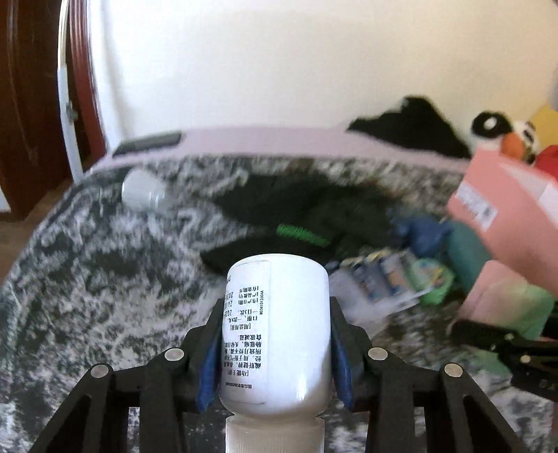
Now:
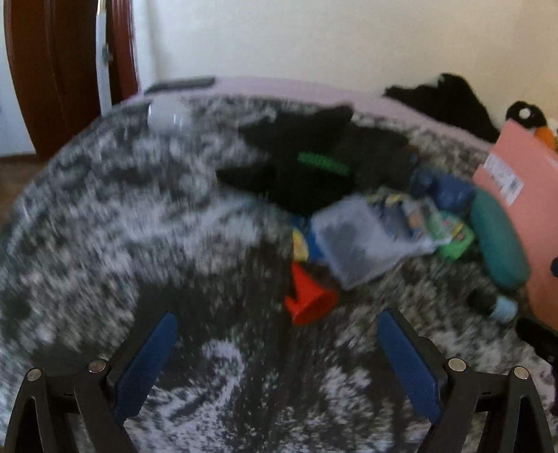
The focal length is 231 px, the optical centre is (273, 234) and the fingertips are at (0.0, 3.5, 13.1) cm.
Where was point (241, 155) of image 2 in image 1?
[221, 231]
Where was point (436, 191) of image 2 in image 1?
[412, 238]
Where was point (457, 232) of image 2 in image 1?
[437, 277]
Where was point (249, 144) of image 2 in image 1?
[227, 217]
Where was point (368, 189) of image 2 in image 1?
[349, 256]
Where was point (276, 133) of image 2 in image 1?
[252, 203]
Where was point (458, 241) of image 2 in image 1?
[438, 287]
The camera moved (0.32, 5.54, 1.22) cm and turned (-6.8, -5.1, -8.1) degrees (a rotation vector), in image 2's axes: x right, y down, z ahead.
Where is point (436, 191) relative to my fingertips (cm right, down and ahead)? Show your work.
Match in image 1: (412, 238)
Lens distortion: too large to triangulate
Estimated depth ≈ 21.7 cm
Right of the camera ≈ 19.0 cm
Down from the camera ≈ -5.0 cm
Offset = (right, down, depth) − fingertips = (19.0, -5.0, 21.7) − (0.0, 3.5, 13.1) = (19.0, -8.5, 8.6) cm
Between the fingers? no
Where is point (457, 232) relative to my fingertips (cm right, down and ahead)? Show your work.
Match in image 1: (437, 277)
Lens distortion: too large to triangulate
Estimated depth ≈ 19.5 cm
Right of the camera ≈ 20.4 cm
Down from the camera ≈ -0.3 cm
Offset = (right, down, depth) − fingertips = (20.4, -0.3, 19.5) − (0.0, 3.5, 13.1) = (20.4, -3.8, 6.4) cm
Between the fingers? no
